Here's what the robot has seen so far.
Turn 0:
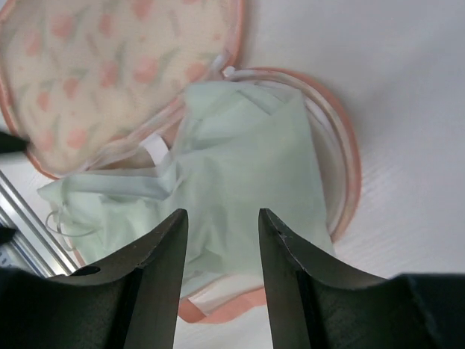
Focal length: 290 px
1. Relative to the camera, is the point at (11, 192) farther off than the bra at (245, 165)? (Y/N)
Y.
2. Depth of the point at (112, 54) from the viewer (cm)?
27.7 cm.
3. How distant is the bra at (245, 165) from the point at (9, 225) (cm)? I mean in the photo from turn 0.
36.6 cm.
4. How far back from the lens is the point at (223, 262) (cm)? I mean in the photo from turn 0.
26.9 cm.
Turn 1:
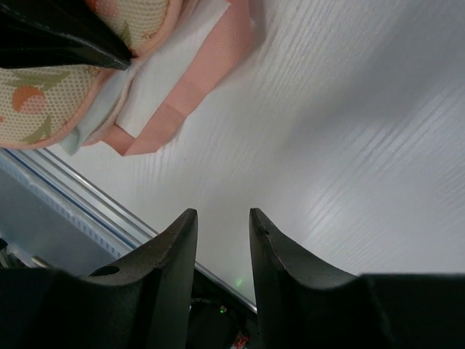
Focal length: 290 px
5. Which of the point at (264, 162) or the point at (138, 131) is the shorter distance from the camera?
The point at (264, 162).
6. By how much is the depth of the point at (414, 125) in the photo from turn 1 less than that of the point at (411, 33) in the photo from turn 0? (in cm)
5.3 cm.
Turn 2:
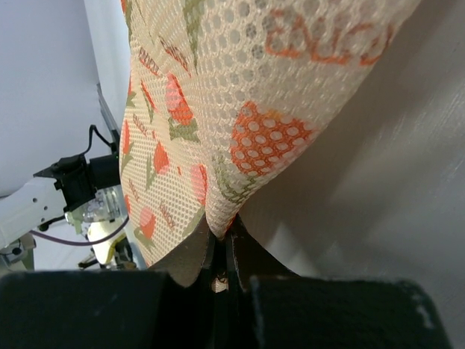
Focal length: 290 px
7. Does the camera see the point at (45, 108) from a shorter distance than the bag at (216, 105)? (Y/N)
N.
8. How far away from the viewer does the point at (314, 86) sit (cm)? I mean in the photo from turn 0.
21.4 cm.
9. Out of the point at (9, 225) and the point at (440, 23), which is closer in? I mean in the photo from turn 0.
The point at (440, 23).
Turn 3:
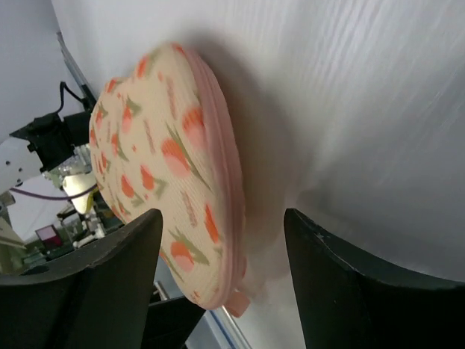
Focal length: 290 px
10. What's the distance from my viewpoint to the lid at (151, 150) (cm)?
18.8 cm.
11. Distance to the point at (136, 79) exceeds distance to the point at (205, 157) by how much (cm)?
4.6 cm.
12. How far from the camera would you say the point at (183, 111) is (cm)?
14.7 cm.
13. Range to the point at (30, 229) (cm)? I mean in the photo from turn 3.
351.7 cm.
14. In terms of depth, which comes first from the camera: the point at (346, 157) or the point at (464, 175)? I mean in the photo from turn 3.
The point at (464, 175).
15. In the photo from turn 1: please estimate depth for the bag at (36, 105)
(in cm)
18.9 cm.
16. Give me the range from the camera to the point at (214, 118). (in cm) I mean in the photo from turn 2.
8.2 cm.
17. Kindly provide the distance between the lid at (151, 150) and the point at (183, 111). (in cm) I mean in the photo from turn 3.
5.2 cm.
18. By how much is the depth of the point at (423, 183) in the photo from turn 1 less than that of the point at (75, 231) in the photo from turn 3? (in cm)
325.6 cm.
